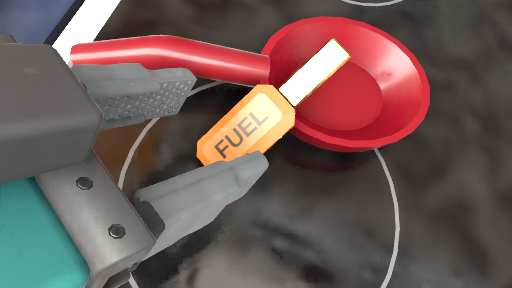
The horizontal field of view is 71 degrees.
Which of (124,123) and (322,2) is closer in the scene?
(124,123)

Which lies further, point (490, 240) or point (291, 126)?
point (490, 240)

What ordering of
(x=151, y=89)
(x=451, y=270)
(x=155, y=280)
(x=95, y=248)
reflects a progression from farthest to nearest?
1. (x=451, y=270)
2. (x=155, y=280)
3. (x=151, y=89)
4. (x=95, y=248)

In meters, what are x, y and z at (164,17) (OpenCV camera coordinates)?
(-0.075, -0.103, 0.294)

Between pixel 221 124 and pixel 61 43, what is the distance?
144 mm

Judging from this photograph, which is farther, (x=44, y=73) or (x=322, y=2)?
(x=322, y=2)

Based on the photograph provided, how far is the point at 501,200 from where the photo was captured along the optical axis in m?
0.283

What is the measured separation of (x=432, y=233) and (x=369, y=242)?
1.98 inches

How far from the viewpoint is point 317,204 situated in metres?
0.257

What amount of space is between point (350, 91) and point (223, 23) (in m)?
0.119

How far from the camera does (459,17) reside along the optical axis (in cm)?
34.9

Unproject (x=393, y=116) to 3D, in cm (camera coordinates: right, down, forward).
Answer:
(10.4, -2.1, 27.4)

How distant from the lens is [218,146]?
0.235 metres

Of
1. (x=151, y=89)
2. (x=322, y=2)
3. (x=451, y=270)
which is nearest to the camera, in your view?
(x=151, y=89)

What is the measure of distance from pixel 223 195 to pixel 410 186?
0.182 m

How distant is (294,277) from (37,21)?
27.2 cm

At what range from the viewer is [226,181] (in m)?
0.154

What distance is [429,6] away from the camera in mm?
347

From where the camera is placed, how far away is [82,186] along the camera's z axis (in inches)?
4.10

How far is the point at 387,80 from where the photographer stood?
0.290 m

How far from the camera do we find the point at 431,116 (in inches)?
11.85

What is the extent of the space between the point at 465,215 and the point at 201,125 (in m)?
0.210

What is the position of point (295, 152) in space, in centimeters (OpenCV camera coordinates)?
(2.9, 0.6, 26.9)
